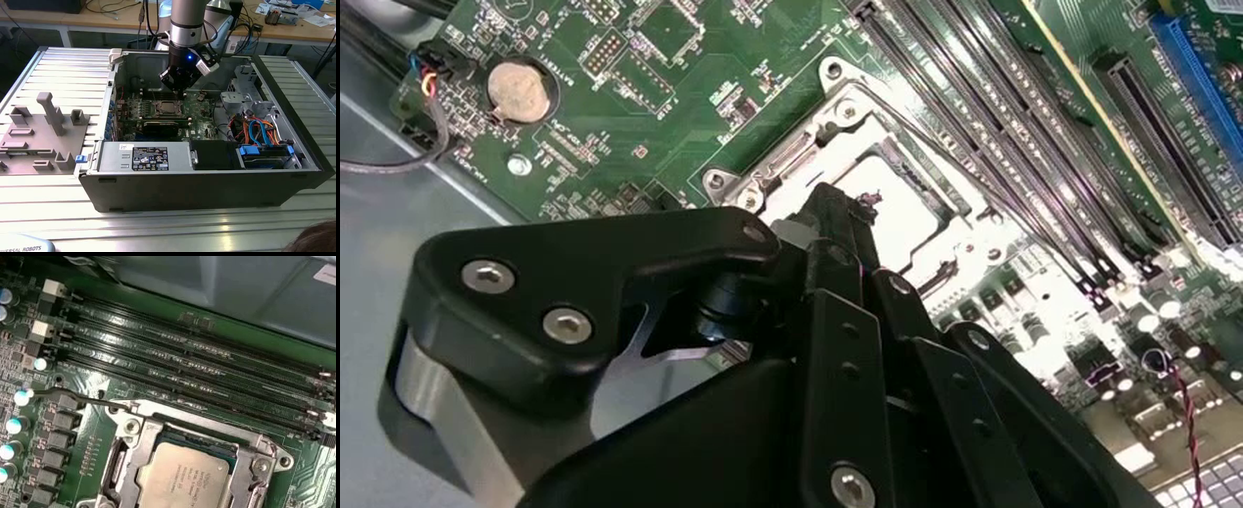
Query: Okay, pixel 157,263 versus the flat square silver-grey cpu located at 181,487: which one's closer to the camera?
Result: Pixel 157,263
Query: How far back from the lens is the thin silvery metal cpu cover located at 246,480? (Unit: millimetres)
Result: About 194 millimeters
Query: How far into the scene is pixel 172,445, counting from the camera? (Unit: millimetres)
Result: About 197 millimeters
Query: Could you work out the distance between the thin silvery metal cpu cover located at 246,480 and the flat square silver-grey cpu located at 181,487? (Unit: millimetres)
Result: About 33 millimeters
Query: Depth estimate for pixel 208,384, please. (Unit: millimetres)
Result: About 200 millimeters
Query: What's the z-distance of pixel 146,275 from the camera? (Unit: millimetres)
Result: About 190 millimeters
